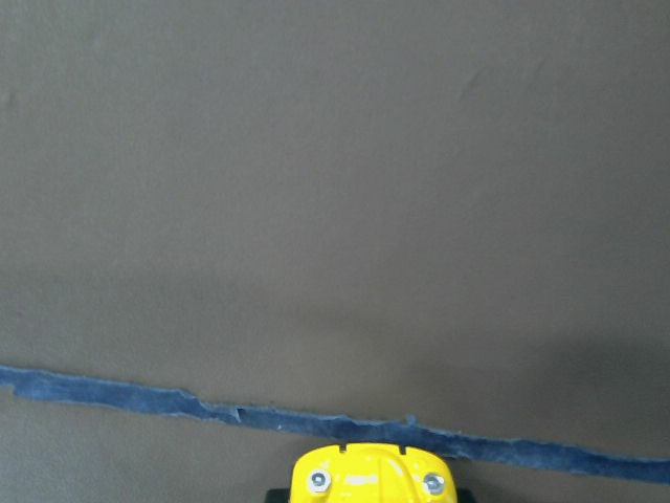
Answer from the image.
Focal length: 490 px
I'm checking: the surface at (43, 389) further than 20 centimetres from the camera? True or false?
false

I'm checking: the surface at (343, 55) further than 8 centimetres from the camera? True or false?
true

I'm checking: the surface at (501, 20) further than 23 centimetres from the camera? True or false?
false

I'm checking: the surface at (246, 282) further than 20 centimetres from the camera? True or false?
false

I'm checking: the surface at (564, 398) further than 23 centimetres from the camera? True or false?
false

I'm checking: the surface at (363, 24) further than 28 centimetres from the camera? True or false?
false

